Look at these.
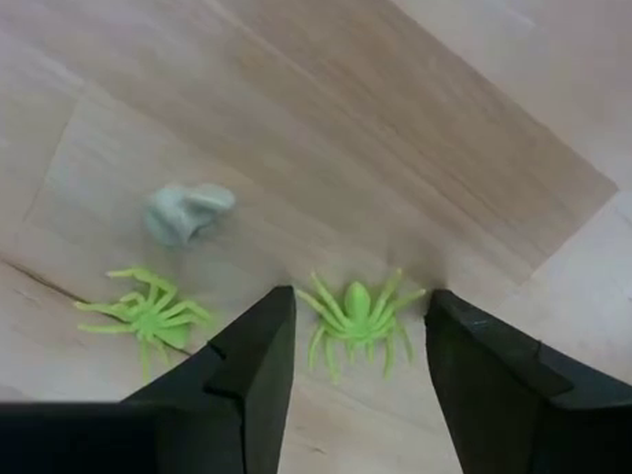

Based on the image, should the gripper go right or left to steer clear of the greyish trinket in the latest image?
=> right
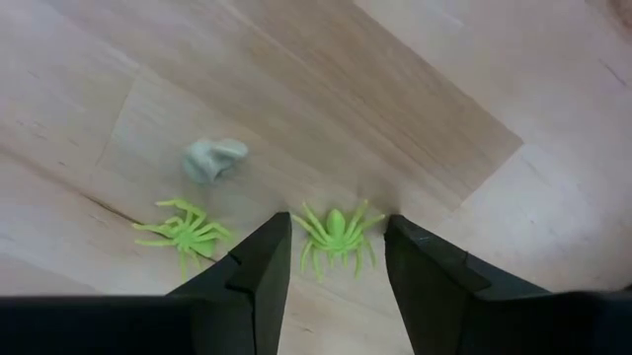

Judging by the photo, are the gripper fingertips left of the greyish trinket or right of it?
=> right
